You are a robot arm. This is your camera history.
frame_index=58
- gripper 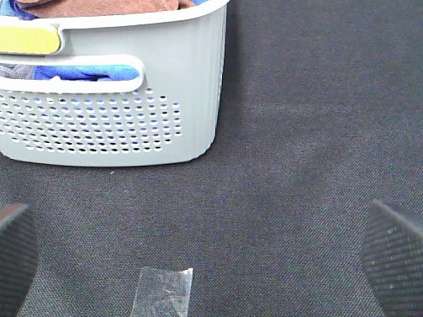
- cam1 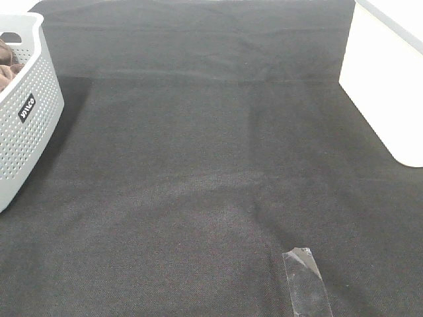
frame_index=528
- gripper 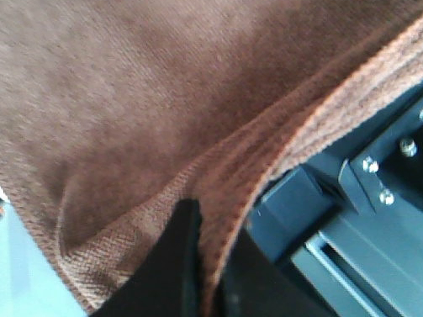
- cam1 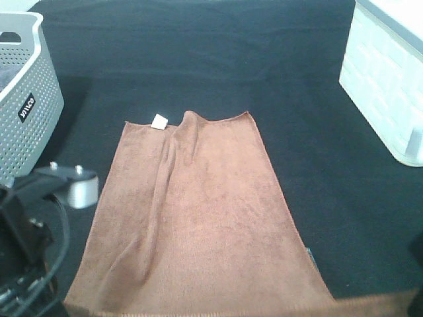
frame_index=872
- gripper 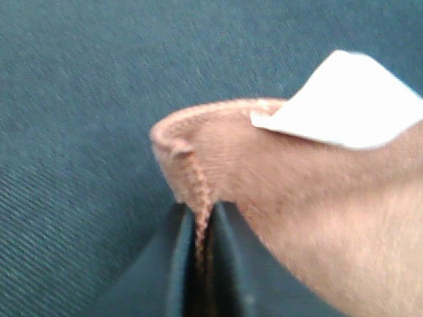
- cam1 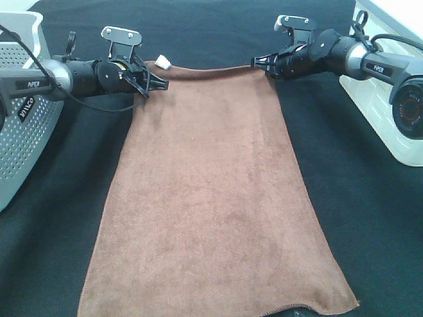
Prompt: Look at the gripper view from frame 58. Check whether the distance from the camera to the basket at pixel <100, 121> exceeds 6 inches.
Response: Yes.

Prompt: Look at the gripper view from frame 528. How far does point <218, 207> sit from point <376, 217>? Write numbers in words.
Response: Twelve inches.

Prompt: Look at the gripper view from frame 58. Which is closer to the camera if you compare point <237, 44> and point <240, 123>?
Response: Point <240, 123>.

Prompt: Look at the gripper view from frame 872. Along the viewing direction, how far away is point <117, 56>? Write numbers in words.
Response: Nine inches.

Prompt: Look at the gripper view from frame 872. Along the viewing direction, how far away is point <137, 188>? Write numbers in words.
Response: Seven inches.

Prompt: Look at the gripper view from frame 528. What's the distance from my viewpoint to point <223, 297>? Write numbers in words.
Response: Three inches.

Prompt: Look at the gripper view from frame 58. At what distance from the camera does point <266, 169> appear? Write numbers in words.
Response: Seventeen inches.

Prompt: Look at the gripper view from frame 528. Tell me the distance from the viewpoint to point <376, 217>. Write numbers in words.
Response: Fourteen inches.

